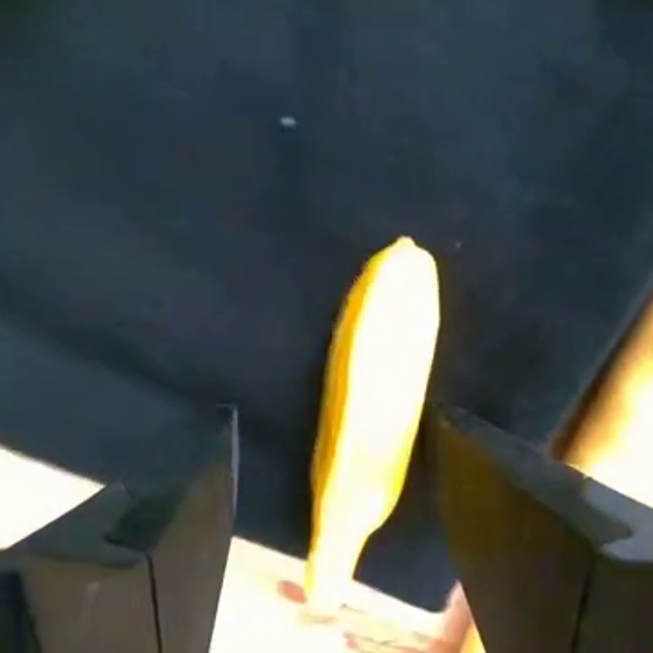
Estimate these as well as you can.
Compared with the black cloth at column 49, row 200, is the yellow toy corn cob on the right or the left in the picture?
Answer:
right
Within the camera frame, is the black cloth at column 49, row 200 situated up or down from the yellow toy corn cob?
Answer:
up
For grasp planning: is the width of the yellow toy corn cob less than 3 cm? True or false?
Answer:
true
